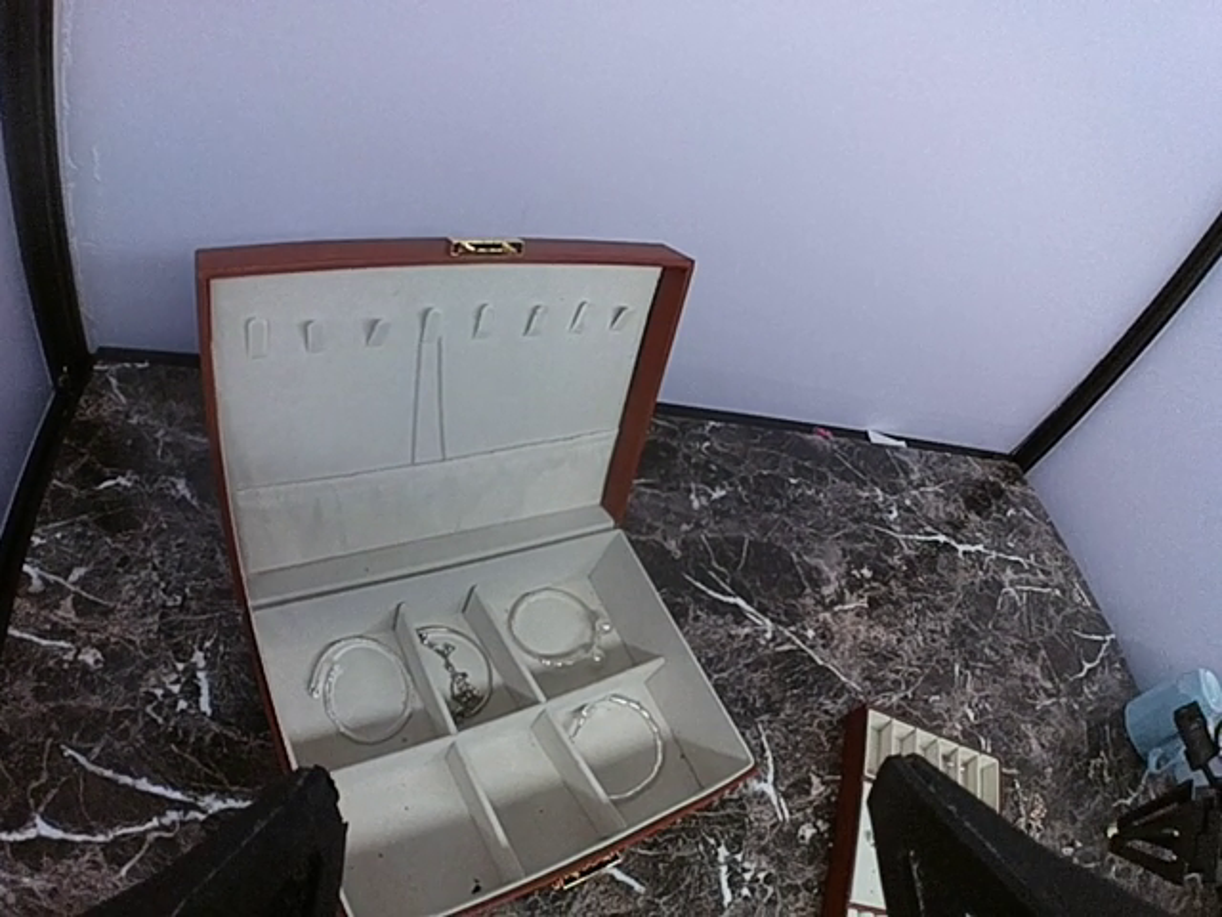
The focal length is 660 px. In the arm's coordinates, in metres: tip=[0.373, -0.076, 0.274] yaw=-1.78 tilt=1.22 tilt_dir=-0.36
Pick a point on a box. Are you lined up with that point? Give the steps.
Box: pixel (430, 405)
Where the gripper would land if lowered vertically: (418, 912)
Offset right in the picture ≈ -0.041 m
Offset up in the picture ≈ 0.206 m
Picture right, in the arm's axes = (cos(yaw), sin(yaw)) = (cos(-1.78), sin(-1.78)) = (-0.208, -0.978)
Picture up, in the arm's axes = (-sin(yaw), cos(yaw)) = (0.978, -0.208)
Move = offset right × picture right + offset up × picture up = -0.041 × (-0.208, -0.978) + 0.206 × (0.978, -0.208) = (0.210, -0.003) m
New position = tip + move = (0.373, -0.076) + (0.210, -0.003) = (0.583, -0.079) m
Length of the move = √(0.210² + (-0.003)²) = 0.210 m
Lined up (within 0.02 m)? 0.210 ≥ 0.02, so no
